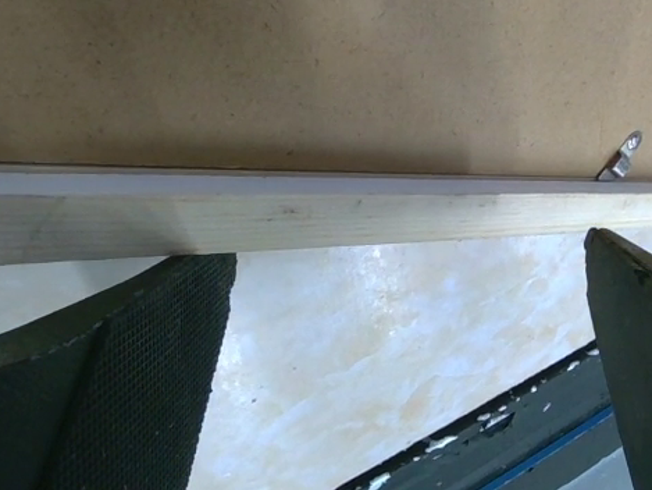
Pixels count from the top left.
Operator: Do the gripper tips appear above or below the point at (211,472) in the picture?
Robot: above
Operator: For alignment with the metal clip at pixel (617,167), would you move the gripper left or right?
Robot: right
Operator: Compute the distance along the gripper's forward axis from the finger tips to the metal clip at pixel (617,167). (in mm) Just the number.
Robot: 51
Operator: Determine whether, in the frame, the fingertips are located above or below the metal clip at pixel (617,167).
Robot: below
